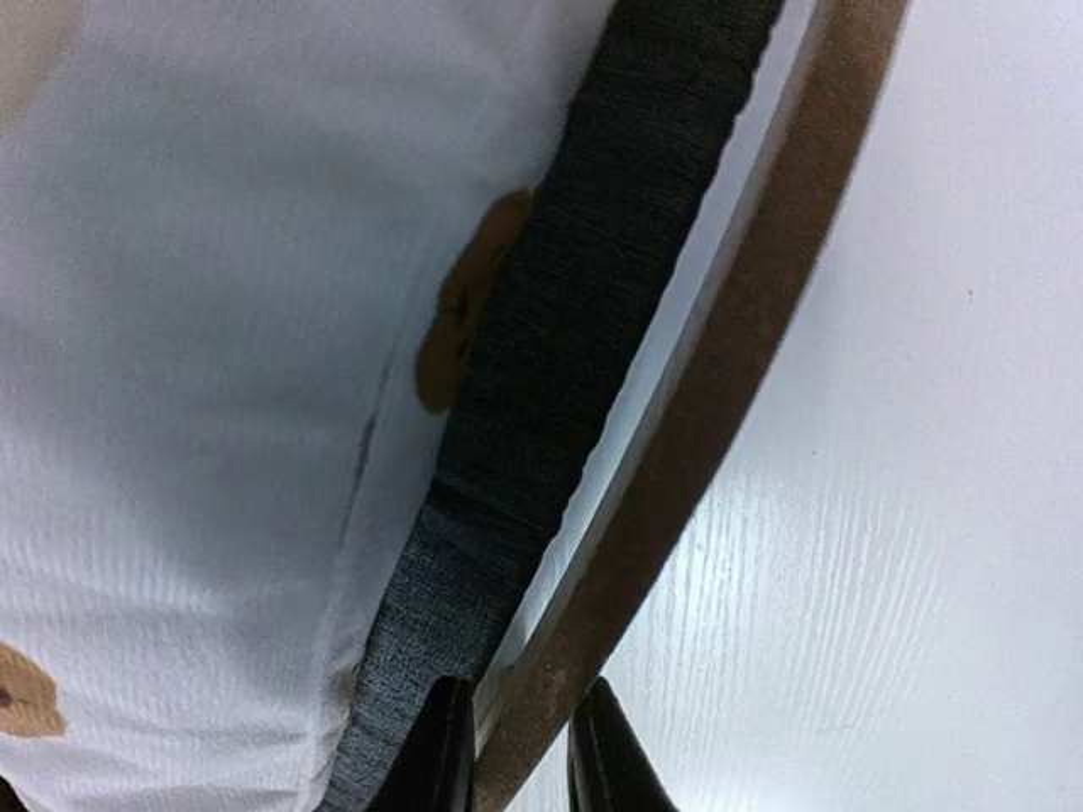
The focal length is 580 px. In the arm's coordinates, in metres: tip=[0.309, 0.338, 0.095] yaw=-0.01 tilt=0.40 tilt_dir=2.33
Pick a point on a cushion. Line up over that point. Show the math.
Cushion: at (249, 186)
Going straight down, the gripper lands at: (609, 512)
Error right in the image ≈ -0.074 m
Error up in the image ≈ 0.099 m
Image right, in the arm's axes = (cos(yaw), sin(yaw)) = (cos(-0.01), sin(-0.01)) = (1.000, -0.010)
Image up, in the arm's axes = (-sin(yaw), cos(yaw)) = (0.010, 1.000)
Move = error right · image right + error up · image up = -0.074 · (1.000, -0.010) + 0.099 · (0.010, 1.000) = (-0.073, 0.100) m
Target = tip + move = (0.309, 0.338) + (-0.073, 0.100) = (0.236, 0.438) m
Length of the move = √((-0.073)² + 0.100²) = 0.124 m
Lined up before the move (within 0.02 m)? 0.124 ≥ 0.02, so no
